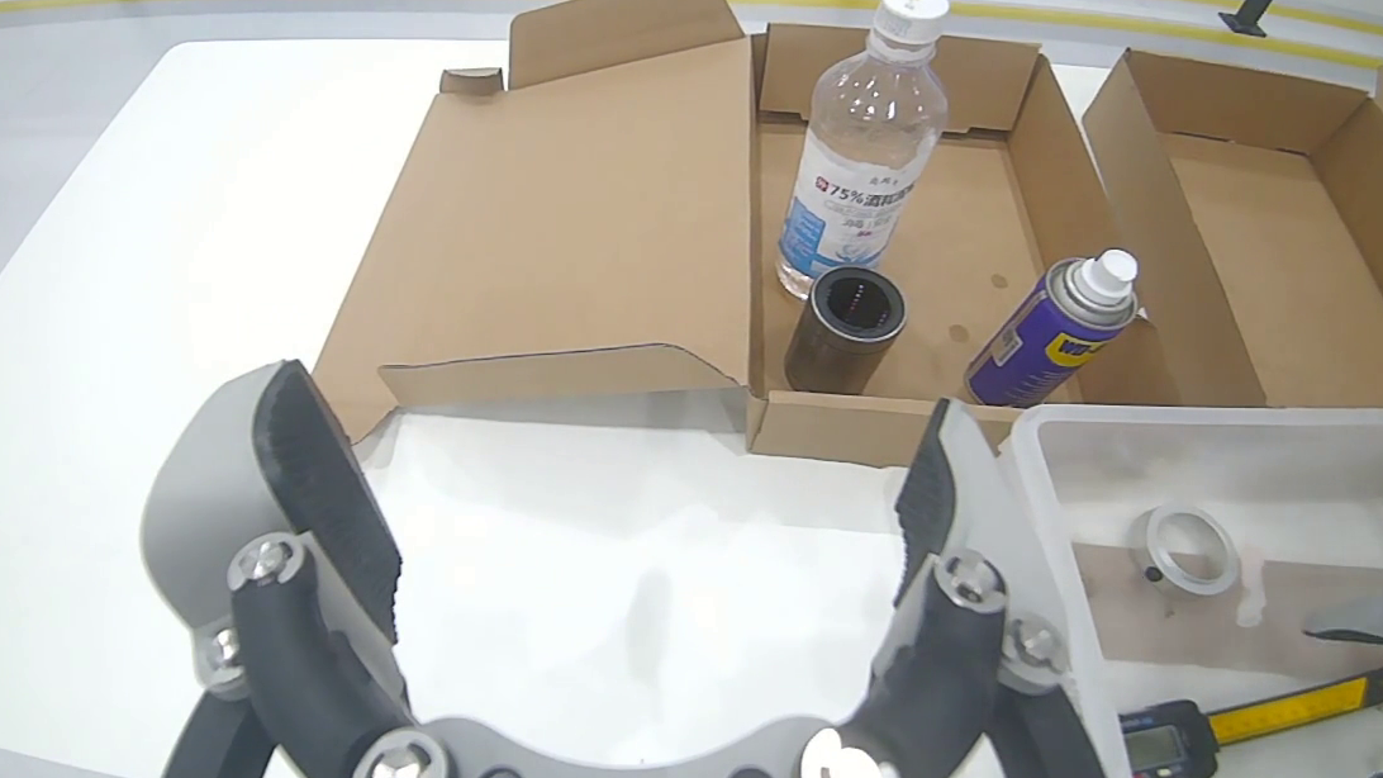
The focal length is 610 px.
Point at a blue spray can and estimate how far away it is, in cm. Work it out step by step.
Pixel: (1078, 303)
Endpoints: (1026, 299), (1087, 360)
Size in the image = √((1087 − 1026)² + (360 − 299)²) = 86 px
Physical size ≈ 4.2 cm
Depth = focal length × physical size / size in the image = 610 × 4.2 / 86 = 29.8 cm
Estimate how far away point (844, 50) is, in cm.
45.1
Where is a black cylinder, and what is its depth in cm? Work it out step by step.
Pixel: (854, 317)
Endpoints: (801, 317), (885, 349)
Size in the image = √((885 − 801)² + (349 − 317)²) = 90 px
Physical size ≈ 4.5 cm
Depth = focal length × physical size / size in the image = 610 × 4.5 / 90 = 30.5 cm
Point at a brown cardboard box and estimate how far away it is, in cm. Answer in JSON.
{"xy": [1281, 210], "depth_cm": 43.5}
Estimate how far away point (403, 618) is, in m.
0.308
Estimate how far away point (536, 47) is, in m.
0.488
